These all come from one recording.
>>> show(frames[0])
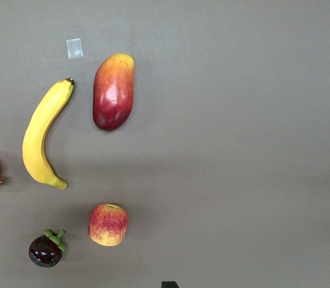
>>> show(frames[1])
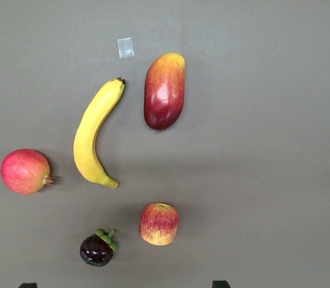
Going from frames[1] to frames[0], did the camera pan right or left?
Right
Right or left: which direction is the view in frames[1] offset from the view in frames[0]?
Left
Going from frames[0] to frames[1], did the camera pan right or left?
Left
